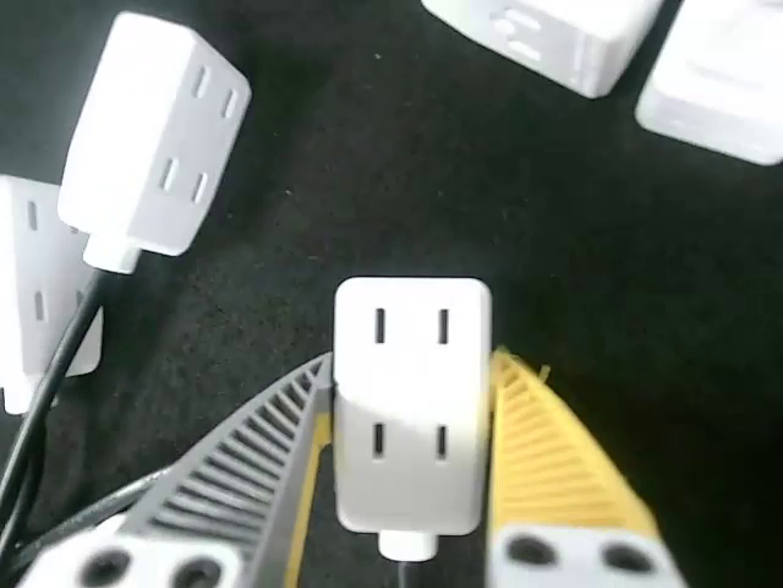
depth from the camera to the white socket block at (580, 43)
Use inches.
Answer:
4.3 inches
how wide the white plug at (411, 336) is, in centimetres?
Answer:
2.9 centimetres
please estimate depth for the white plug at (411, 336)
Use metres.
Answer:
0.105 metres
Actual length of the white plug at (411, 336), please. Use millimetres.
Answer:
54 millimetres
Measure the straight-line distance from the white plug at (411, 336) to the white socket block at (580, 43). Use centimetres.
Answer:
6.6 centimetres
